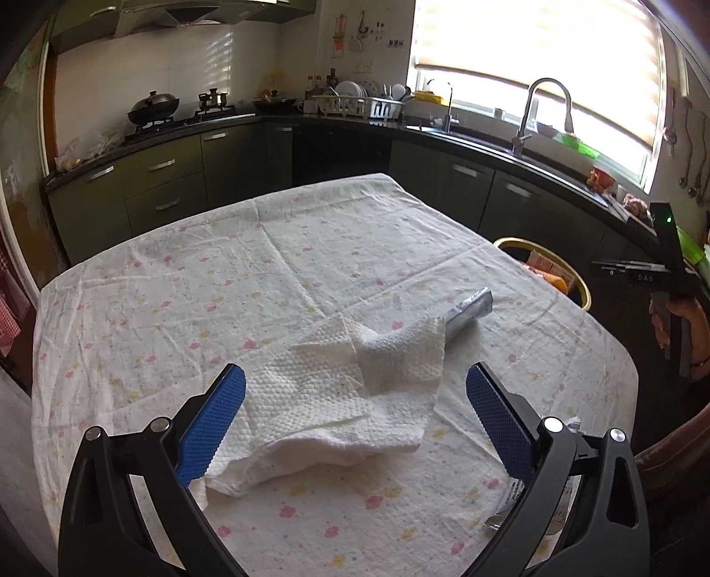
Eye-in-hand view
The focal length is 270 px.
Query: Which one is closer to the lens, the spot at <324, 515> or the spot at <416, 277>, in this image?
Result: The spot at <324, 515>.
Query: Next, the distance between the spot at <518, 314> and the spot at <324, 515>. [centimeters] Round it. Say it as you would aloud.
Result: Twenty-six centimetres.
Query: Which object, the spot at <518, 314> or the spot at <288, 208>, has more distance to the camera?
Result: The spot at <288, 208>.
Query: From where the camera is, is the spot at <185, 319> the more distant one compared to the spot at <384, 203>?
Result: Nope.
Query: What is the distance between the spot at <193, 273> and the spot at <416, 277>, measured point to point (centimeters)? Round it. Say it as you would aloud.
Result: Twenty-four centimetres.
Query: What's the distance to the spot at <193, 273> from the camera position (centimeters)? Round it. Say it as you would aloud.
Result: Twenty-five centimetres.
